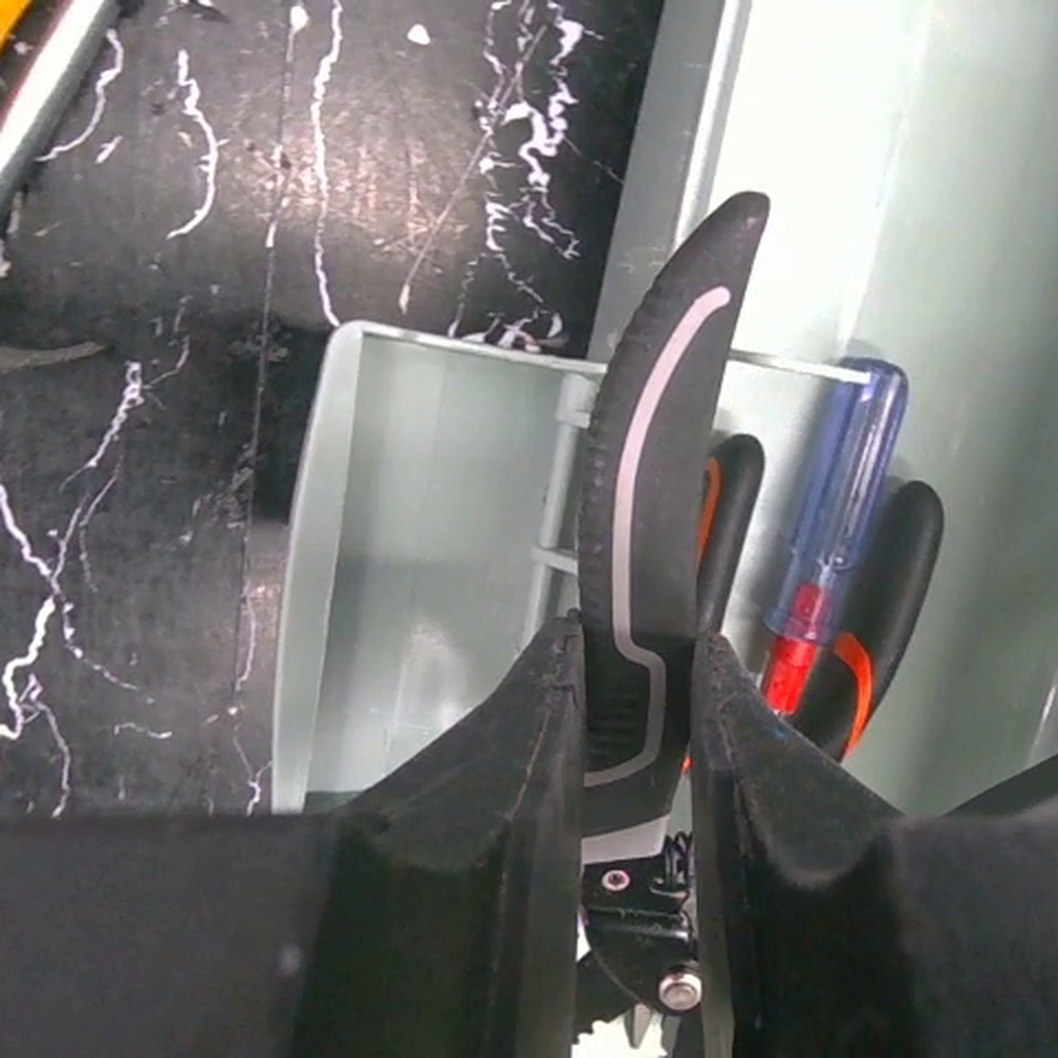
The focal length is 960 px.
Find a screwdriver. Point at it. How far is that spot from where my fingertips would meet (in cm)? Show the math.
Where the fingertips would meet: pixel (638, 652), depth ≈ 14.9 cm
Screwdriver: pixel (847, 468), depth ≈ 27.3 cm
Forward = object depth - fingertip depth = 27.3 - 14.9 = 12.4 cm
Right of the fingertips ≈ 5.8 cm
Down from the fingertips ≈ -3.8 cm
Straight-line distance = √(forward² + right² + down²) = √(12.4² + 5.8² + (-3.8)²) = 14.2 cm
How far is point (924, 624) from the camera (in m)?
0.316
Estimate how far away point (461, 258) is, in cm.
24.1
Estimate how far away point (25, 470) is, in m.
0.221
